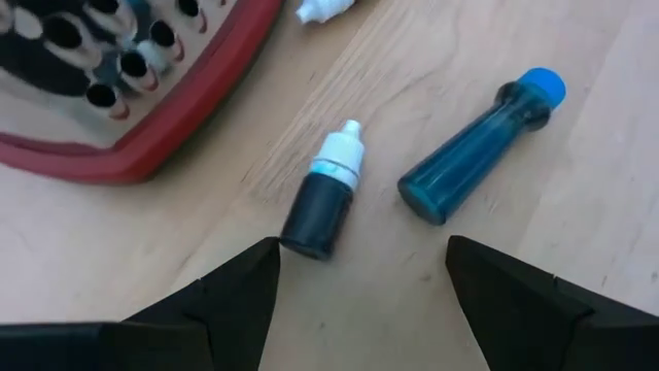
1. Suppose the white cap @ (337, 161) slid a tiny bit left within the picture. Would its on-screen distance from the light blue cap @ (541, 76) grow?
yes
2. Treated as a south-up map, would the light blue cap @ (541, 76) lie to the south of the white cap @ (337, 161)?
yes
3. If the light blue cap @ (541, 76) were shoved to the left across the picture, would it head toward the edge or the middle?
the middle
4. Rotating the picture 90 degrees counterclockwise, which would sit farther left, the light blue cap @ (541, 76) or the white cap @ (337, 161)?
the light blue cap
